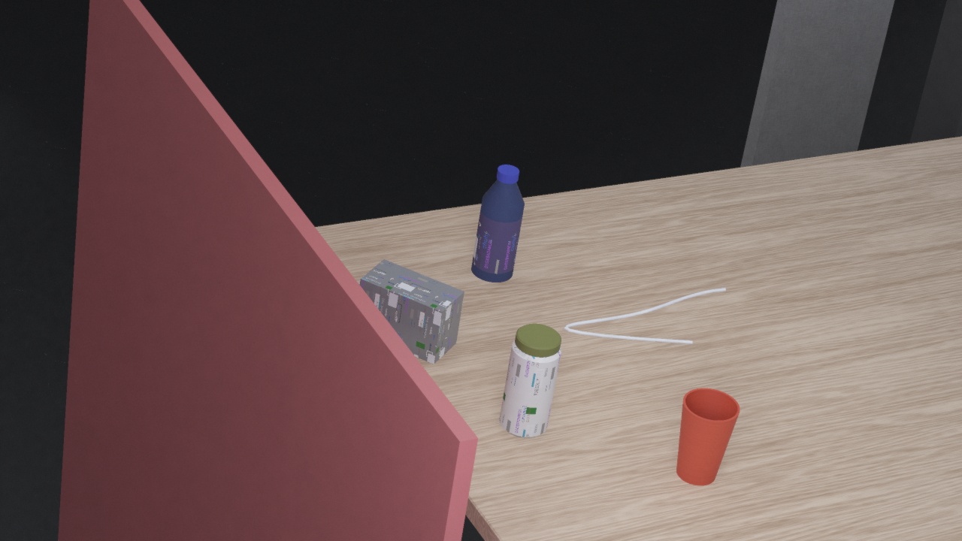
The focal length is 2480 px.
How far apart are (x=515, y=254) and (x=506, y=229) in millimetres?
55

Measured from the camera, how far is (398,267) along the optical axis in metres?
3.327

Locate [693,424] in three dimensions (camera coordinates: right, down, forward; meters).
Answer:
(0.264, 0.192, 3.094)

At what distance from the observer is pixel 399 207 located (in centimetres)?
530.9

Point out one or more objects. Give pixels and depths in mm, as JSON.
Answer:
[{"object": "jar", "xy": [530, 380], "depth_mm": 3127}, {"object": "cup", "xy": [704, 433], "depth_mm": 3093}]

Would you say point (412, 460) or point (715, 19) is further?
point (715, 19)

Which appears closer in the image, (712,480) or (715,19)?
(712,480)

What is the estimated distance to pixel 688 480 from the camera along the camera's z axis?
3145 mm

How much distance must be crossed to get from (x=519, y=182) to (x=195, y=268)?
2.536 meters

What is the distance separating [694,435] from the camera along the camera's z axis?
310.2cm

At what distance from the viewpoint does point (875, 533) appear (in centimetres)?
311.1

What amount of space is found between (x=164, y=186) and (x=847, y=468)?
953 mm

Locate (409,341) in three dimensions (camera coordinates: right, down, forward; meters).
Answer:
(-0.094, 0.094, 3.297)

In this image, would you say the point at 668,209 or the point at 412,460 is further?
the point at 668,209

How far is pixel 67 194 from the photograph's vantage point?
516.9 cm

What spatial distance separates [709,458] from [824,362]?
14.95 inches

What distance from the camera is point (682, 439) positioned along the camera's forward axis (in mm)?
3123

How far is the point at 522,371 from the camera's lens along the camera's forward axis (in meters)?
3.125
